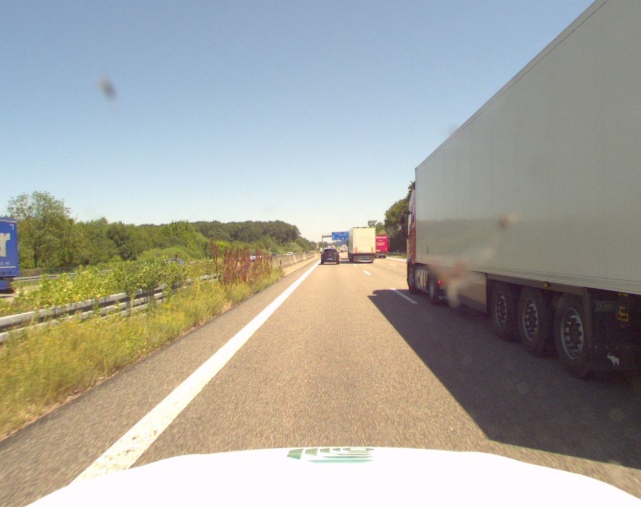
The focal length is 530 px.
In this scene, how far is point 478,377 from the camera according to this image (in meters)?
6.19

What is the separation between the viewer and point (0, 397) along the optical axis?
178 inches

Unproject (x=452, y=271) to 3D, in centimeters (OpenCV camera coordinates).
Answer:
(325, 44, 1307)

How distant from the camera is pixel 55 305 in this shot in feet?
26.2

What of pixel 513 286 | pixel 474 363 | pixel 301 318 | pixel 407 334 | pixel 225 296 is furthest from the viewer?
pixel 225 296

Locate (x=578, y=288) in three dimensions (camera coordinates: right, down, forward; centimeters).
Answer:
(286, 38, 588)

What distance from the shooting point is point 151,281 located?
1196 centimetres

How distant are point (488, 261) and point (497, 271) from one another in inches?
16.1

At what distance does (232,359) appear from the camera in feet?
24.1

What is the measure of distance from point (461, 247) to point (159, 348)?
6.23 m

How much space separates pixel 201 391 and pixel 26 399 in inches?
66.0

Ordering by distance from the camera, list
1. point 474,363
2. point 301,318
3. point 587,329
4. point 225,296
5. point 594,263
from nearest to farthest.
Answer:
point 594,263
point 587,329
point 474,363
point 301,318
point 225,296

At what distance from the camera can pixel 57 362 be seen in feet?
19.3

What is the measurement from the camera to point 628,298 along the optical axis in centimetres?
493

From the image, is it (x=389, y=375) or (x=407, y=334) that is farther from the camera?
(x=407, y=334)

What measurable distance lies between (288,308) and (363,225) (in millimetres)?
44728

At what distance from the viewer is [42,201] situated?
76750mm

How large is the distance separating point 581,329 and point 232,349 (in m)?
4.88

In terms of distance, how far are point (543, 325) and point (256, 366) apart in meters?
3.89

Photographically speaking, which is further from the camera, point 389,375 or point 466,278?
point 466,278

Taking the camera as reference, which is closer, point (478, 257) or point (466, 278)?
point (478, 257)

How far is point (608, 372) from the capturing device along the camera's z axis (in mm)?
5421

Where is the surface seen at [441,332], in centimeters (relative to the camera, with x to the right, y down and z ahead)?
(214, 137, 938)
